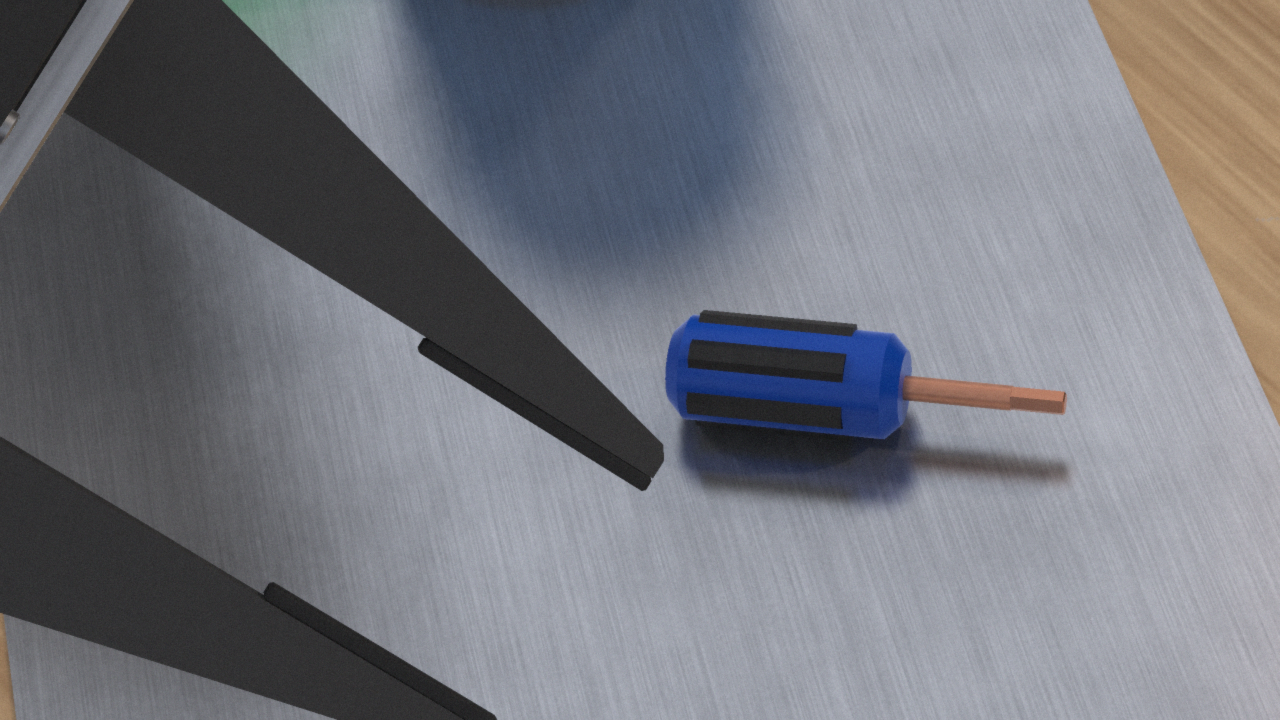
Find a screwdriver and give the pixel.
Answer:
[813,378]

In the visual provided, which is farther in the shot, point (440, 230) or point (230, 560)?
point (230, 560)

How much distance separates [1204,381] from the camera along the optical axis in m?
0.635

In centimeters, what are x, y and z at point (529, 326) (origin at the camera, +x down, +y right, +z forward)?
(-0.5, -1.6, 49.0)

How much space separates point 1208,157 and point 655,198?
11.1cm

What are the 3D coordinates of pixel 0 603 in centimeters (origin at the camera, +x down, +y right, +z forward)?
(3.5, -9.2, 48.2)

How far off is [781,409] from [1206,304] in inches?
3.44

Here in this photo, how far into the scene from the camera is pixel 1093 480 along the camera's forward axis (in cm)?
62.4

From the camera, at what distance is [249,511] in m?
0.645

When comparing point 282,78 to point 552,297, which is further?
point 552,297

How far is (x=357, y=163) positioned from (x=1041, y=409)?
18.3 cm

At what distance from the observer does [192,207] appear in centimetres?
69.8

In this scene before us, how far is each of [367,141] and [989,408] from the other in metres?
0.155

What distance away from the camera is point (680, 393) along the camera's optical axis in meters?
0.631

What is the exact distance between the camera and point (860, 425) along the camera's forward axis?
0.625 meters

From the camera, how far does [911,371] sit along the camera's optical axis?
2.084 ft

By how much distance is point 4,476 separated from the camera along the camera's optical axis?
480mm

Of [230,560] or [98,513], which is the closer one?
[98,513]
